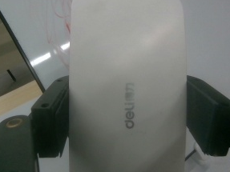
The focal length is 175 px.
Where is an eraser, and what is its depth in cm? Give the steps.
Pixel: (128, 79)
Opposite edges: (70, 77), (186, 77)
Apparent span = 186 - 70 = 116 px
Actual span ~ 6.1 cm
Distance = focal length * actual span / apparent span = 175 * 6.1 / 116 = 9.2 cm
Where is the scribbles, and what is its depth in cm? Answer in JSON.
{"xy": [54, 13], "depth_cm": 17.5}
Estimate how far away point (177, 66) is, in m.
0.093
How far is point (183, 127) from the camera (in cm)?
9.1
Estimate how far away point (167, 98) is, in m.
0.090
